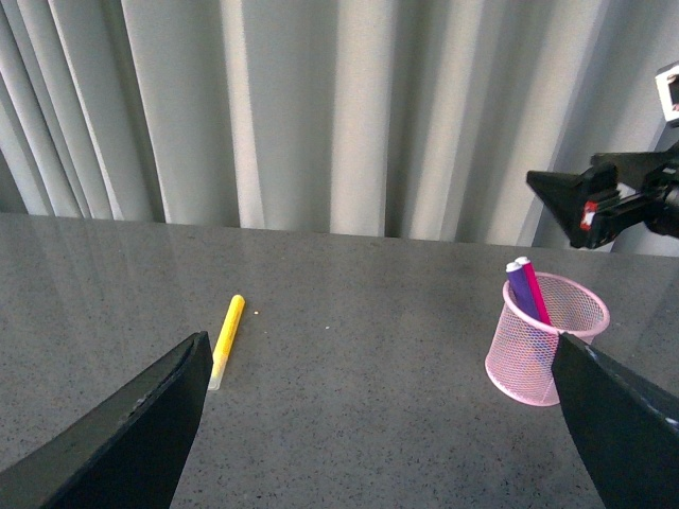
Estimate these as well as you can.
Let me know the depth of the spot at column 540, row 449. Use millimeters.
Approximately 356 mm.
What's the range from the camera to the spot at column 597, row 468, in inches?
Somewhere near 3.4 in.
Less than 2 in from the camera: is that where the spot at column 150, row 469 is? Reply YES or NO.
NO.
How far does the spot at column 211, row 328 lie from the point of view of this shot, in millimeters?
Somewhere near 472 mm.
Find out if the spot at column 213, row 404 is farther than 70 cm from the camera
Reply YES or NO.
NO.
